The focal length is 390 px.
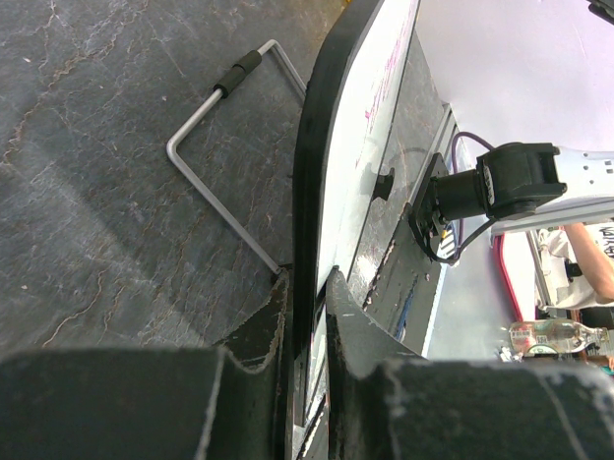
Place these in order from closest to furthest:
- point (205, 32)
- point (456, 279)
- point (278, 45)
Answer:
point (205, 32) < point (278, 45) < point (456, 279)

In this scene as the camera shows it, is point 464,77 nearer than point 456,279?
No

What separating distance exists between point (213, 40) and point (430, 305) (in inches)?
14.51

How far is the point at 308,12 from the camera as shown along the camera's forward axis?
0.358 meters

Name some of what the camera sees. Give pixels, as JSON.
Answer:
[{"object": "wire stand leg", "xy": [207, 193]}]

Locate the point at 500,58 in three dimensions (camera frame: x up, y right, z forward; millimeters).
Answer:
(300, 337, 660)

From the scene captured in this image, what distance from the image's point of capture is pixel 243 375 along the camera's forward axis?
41 mm

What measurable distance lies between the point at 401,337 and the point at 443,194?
0.704 ft

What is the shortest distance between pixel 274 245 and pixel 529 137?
68.2cm

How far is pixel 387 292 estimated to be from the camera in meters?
0.383

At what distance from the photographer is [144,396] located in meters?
0.032

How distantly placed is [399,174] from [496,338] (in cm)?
43.3

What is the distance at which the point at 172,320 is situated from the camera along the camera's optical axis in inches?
7.47

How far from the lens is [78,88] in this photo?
173 millimetres

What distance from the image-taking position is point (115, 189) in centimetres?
17.9

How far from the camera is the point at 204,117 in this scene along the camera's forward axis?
9.04 inches

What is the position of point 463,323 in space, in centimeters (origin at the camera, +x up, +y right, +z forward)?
(-14.0, 23.4, 56.6)
